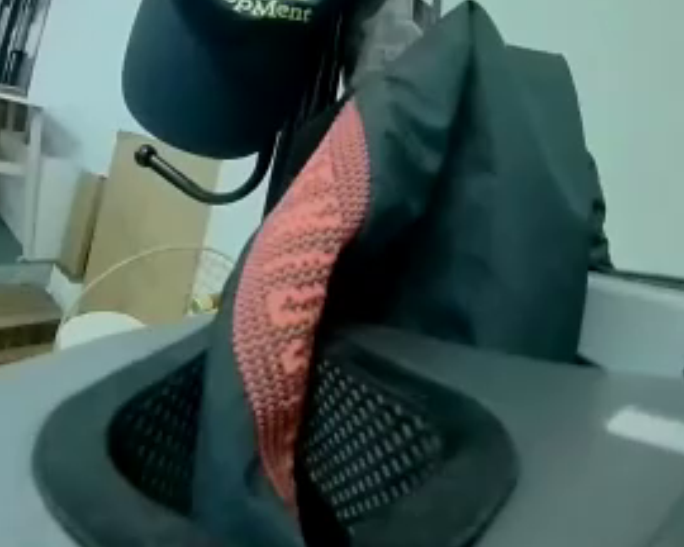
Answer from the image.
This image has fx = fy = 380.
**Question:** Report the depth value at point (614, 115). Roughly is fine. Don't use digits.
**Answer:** Eight hundred sixteen millimetres

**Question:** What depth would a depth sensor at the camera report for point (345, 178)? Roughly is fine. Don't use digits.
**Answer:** Eighty-five millimetres

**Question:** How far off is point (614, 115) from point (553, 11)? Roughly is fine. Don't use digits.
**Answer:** Three hundred thirteen millimetres

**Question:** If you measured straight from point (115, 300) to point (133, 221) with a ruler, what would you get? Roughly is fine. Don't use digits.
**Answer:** Three hundred twenty-three millimetres

